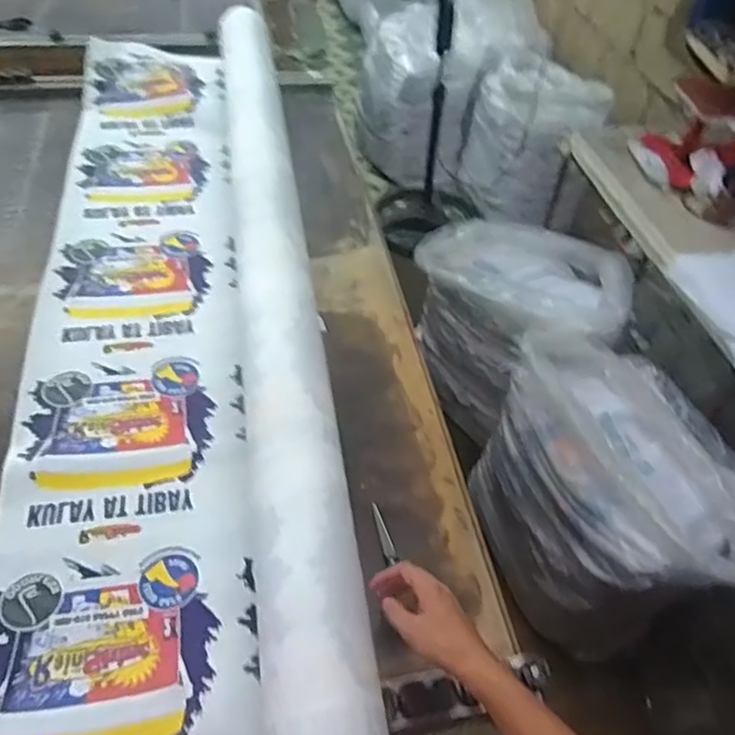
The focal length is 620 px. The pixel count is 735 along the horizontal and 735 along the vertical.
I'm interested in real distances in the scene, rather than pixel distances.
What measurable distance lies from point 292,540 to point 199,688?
0.686 feet

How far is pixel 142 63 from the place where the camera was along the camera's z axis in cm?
173.0

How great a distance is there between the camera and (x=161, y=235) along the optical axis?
130.2 centimetres

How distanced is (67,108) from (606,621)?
184.5 centimetres

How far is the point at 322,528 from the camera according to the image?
2.344 ft

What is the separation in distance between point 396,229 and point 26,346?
182.7cm

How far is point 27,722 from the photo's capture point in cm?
67.9

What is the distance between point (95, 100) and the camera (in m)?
1.62

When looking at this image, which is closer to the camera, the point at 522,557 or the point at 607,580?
the point at 607,580

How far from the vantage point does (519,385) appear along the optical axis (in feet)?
4.81

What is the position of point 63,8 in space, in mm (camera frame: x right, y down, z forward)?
(-1040, -1225, 2206)

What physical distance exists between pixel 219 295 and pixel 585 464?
82.0cm

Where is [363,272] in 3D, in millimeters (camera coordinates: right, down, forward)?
(-7, -187, 1249)

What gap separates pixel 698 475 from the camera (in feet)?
4.28

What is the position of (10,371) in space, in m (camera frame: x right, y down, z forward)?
(-0.586, 0.007, 1.028)

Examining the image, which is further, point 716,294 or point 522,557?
point 522,557

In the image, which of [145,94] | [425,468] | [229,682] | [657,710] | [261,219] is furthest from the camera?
[145,94]

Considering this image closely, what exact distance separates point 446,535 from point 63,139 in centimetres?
129.0

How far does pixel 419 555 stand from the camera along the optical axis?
84.8 centimetres

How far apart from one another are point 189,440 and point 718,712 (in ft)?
4.56

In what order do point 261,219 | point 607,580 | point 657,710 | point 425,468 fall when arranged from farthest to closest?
point 657,710 > point 607,580 > point 261,219 > point 425,468

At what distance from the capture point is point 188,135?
1.61m

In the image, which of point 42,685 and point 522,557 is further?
point 522,557
